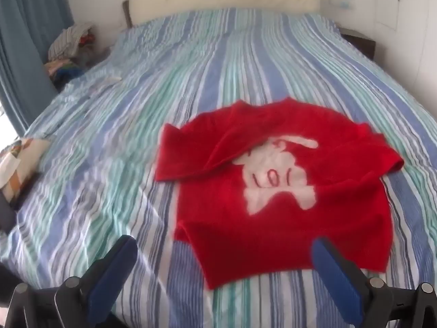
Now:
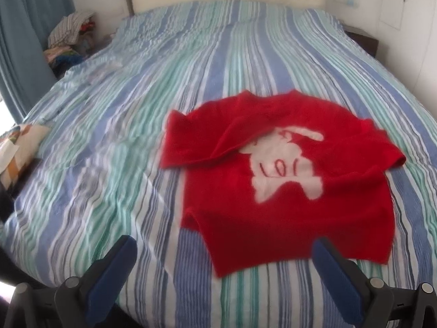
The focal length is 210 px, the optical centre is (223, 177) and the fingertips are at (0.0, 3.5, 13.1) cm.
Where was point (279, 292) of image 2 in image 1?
[271, 304]
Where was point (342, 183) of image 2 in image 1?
[337, 190]
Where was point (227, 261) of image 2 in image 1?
[219, 273]
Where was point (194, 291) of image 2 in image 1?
[186, 303]
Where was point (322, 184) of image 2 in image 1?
[315, 193]
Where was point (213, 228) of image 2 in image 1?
[205, 241]
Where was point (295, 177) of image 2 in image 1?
[288, 187]
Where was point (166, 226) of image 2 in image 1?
[160, 239]
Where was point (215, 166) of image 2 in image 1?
[208, 178]
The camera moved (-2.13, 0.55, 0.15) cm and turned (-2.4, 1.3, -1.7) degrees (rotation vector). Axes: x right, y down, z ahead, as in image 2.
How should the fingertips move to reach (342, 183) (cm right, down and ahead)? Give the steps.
Match in image 1: (337, 190)
Lens distortion: too large to triangulate
Depth ≈ 30.0 cm
Right of the camera ≈ 19.3 cm
Down from the camera ≈ 0.9 cm
Offset = (right, down, depth) − fingertips = (19.3, 0.9, 30.0) − (0.0, 3.5, 13.1) = (19.3, -2.6, 16.9) cm
Between the fingers? no
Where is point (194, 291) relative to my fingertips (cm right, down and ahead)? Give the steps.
Match in image 1: (186, 303)
Lens distortion: too large to triangulate
Depth ≈ 25.0 cm
Right of the camera ≈ -3.9 cm
Down from the camera ≈ 15.3 cm
Offset = (right, down, depth) − fingertips = (-3.9, 15.3, 25.0) − (0.0, 3.5, 13.1) = (-3.9, 11.8, 11.9) cm
Between the fingers? no
